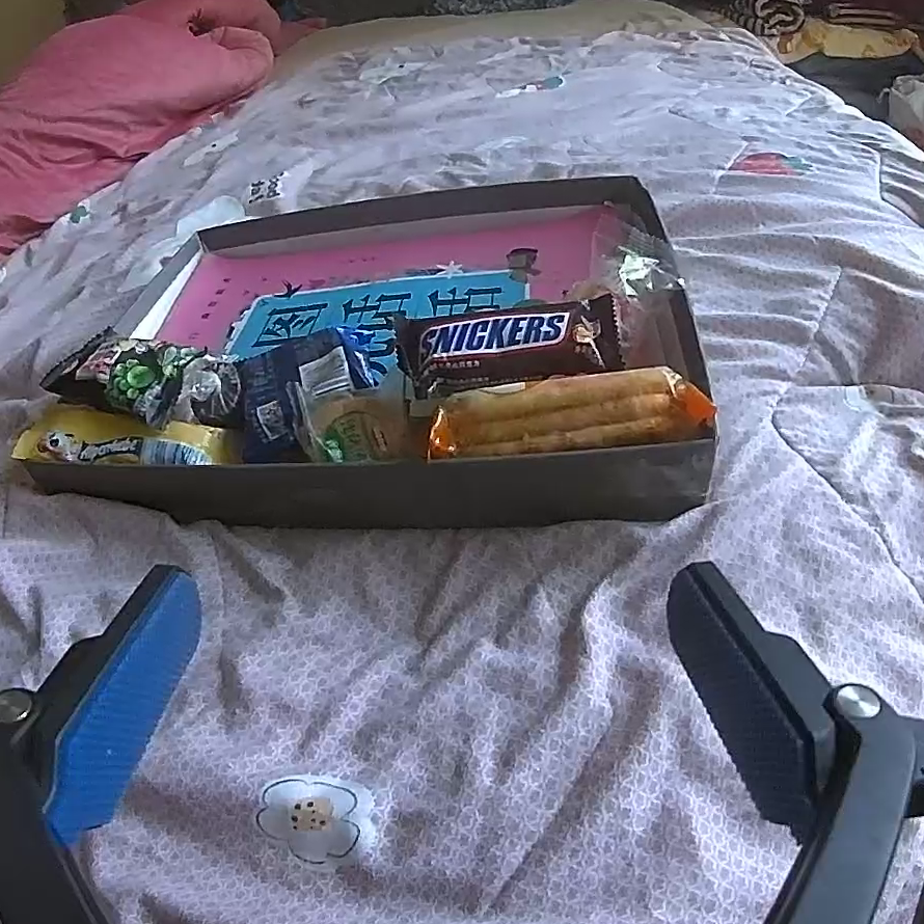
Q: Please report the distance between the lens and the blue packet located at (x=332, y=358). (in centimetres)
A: 27.2 cm.
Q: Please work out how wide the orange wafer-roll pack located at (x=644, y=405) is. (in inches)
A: 0.9 in.
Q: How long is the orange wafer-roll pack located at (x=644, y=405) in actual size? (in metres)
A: 0.092 m.
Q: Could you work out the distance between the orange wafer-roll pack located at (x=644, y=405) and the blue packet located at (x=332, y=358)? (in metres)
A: 0.134 m.
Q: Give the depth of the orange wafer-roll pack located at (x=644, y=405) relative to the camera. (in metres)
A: 0.202 m.
